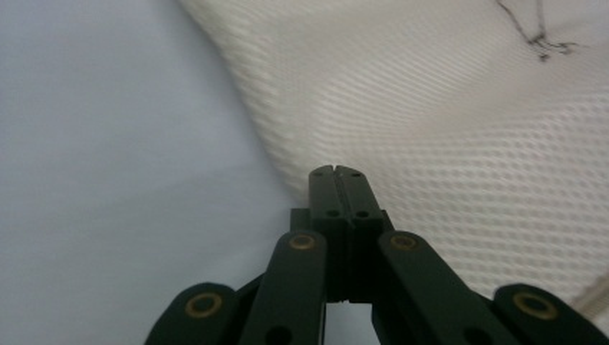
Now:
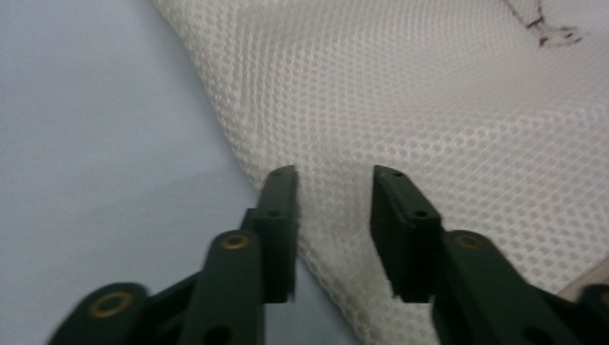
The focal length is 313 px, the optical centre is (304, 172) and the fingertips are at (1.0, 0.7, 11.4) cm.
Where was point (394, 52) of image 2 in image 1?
[413, 69]
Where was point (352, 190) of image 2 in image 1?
[387, 195]
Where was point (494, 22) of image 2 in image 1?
[499, 39]
